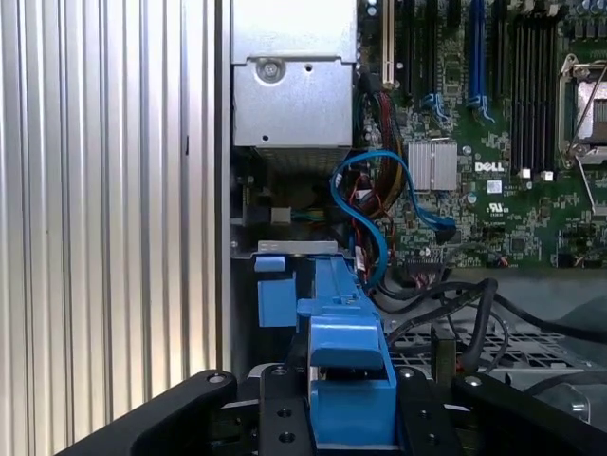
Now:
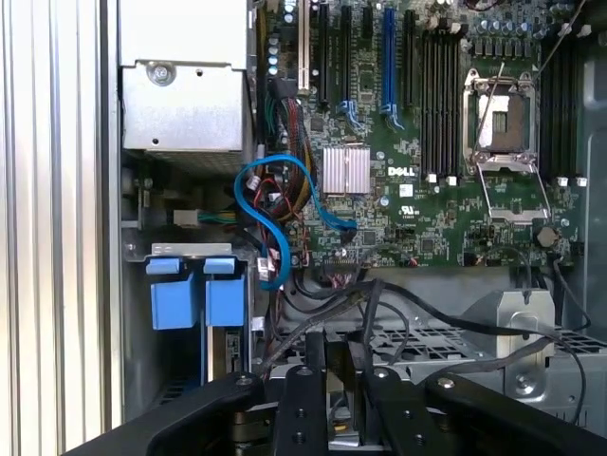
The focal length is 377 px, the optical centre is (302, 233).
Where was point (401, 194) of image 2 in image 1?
[489, 190]
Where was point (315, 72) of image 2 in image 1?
[399, 65]
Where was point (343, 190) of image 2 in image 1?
[428, 187]
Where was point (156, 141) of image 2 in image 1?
[265, 137]
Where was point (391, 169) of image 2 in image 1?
[478, 164]
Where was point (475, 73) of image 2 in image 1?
[574, 58]
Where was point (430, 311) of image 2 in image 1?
[520, 315]
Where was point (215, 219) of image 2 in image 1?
[307, 217]
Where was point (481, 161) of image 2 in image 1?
[580, 154]
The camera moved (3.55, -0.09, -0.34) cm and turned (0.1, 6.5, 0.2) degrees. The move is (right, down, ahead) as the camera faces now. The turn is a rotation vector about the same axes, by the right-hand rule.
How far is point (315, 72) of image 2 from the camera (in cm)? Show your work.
Same point in image 1: (399, 65)
Lens distortion: small
Without the rotation = (399, 65) rotated by (-0.1, -6.5, -0.2) degrees = (354, 69)
Shift in x = 354 − 315 = 39 px
Pixels from centre = 354 − 302 = 52 px
Depth = (focal length × move right − pixels from centre × move ahead) ÷ shift = (377 × 3.55 − 52 × (-0.34)) ÷ 39 = (1338.35 − (-17.68)) ÷ 39 = 1356.03 ÷ 39 = 34.8 cm
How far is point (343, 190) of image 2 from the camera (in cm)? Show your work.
Same point in image 1: (428, 187)
Lens distortion: small
Without the rotation = (428, 187) rotated by (-0.1, -6.5, -0.2) degrees = (382, 189)
Shift in x = 382 − 343 = 39 px
Pixels from centre = 382 − 302 = 80 px
Depth = (focal length × move right − pixels from centre × move ahead) ÷ shift = (377 × 3.55 − 80 × (-0.34)) ÷ 39 = (1338.35 − (-27.2)) ÷ 39 = 1365.55 ÷ 39 = 35.0 cm
